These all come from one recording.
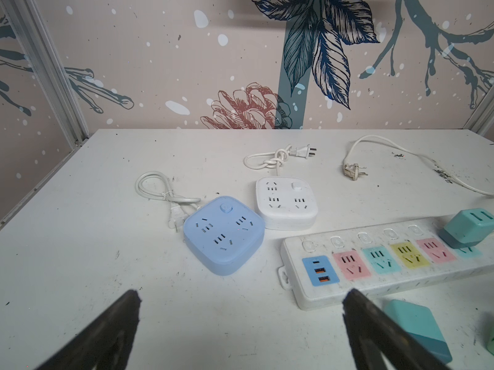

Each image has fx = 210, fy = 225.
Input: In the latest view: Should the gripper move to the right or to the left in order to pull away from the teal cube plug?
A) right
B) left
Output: B
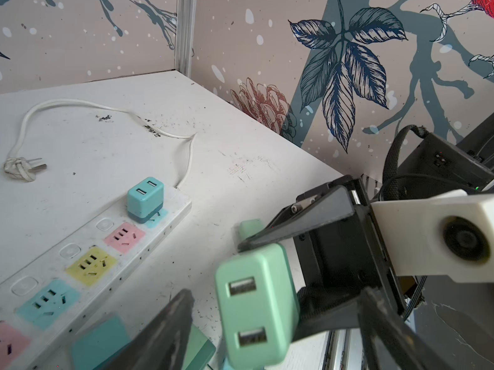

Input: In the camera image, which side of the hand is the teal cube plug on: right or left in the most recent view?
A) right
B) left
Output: B
